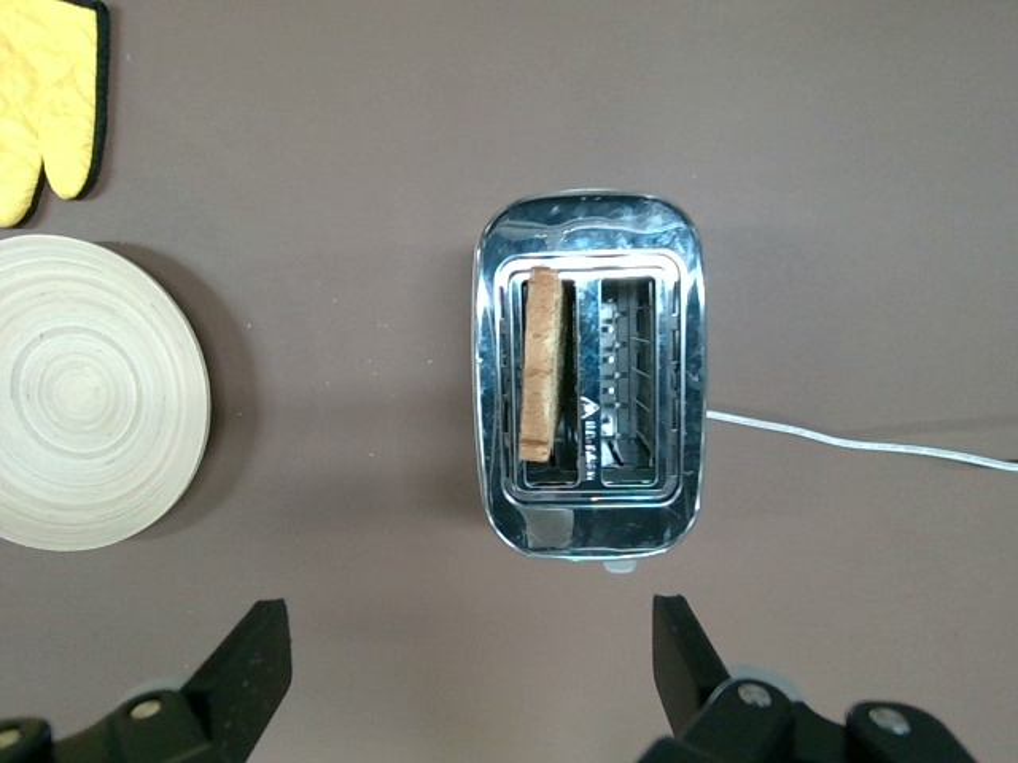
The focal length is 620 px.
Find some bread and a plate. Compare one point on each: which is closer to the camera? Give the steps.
Bread: at (546, 294), depth ≈ 37.6 cm
Plate: at (104, 377), depth ≈ 59.4 cm
Comparison: 37.6 < 59.4
Closer to the camera: bread
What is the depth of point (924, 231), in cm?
55.8
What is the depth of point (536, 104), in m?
0.562
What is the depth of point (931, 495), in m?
0.585
